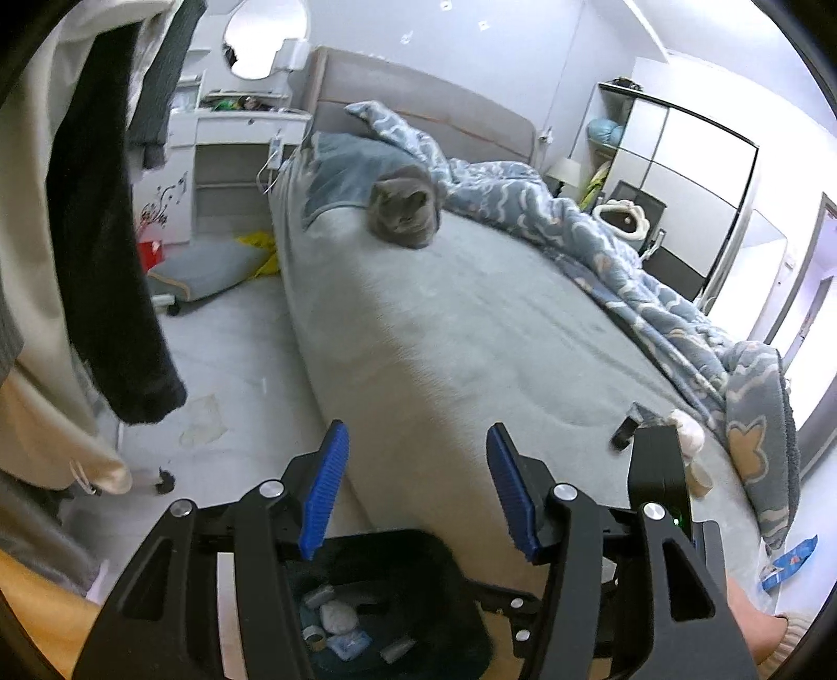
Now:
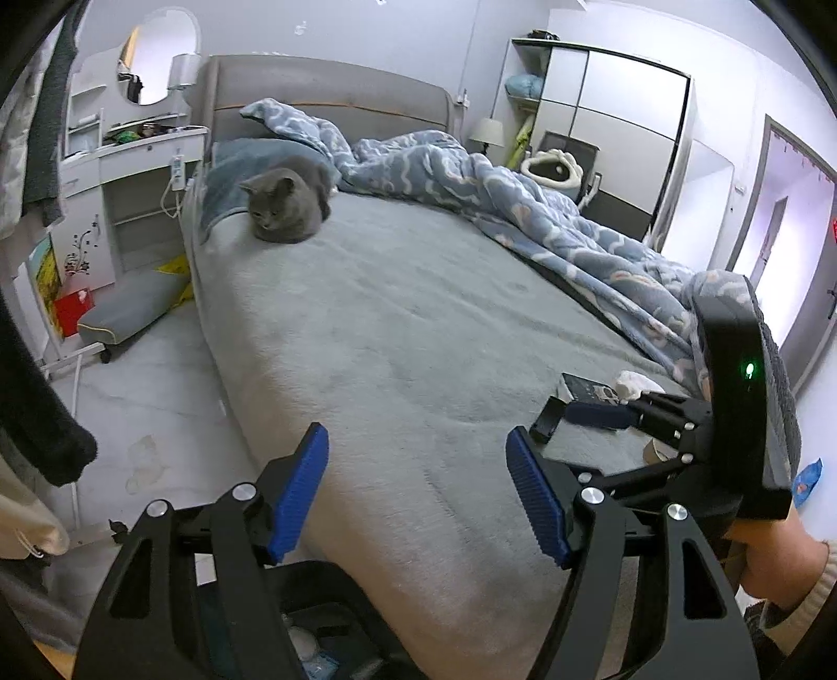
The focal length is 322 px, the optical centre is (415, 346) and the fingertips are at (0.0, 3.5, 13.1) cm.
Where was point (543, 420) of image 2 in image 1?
[624, 432]
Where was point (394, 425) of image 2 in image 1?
[522, 417]
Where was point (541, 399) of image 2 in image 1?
[618, 418]
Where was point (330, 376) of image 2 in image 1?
[469, 371]
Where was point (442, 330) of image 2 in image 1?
[547, 351]
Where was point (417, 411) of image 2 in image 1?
[538, 410]
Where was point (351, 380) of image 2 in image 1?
[487, 378]
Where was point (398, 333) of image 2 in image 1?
[516, 347]
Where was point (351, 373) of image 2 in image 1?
[486, 372]
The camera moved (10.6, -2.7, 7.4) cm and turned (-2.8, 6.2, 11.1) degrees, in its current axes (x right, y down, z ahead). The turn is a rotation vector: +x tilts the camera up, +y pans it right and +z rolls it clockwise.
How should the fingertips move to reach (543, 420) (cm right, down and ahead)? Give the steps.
In image 1: (624, 432)
Lens distortion: too large to triangulate
Depth by eye: about 27.1 cm
Right of the camera: about 11.6 cm
Down from the camera: about 6.7 cm
Offset = (right, down, depth) - fingertips = (11.6, 6.7, 27.1) - (0.0, 3.5, 13.1) = (11.6, 3.2, 14.0) cm
Would closing now pinch that exact spot? no
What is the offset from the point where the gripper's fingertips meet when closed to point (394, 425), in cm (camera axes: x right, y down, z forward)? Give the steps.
In image 1: (522, 417)
Lens distortion: too large to triangulate
Depth by eye: about 26.1 cm
Right of the camera = (x - centre x) * depth / focal length = (394 - 415) * 26.1 / 322 = -1.7 cm
Down from the camera = (y - centre y) * depth / focal length = (425 - 346) * 26.1 / 322 = 6.4 cm
Offset = (right, down, depth) - fingertips = (-1.7, 6.4, 26.1) - (0.0, 3.5, 13.1) = (-1.7, 2.9, 13.0) cm
Would closing now pinch that exact spot? no
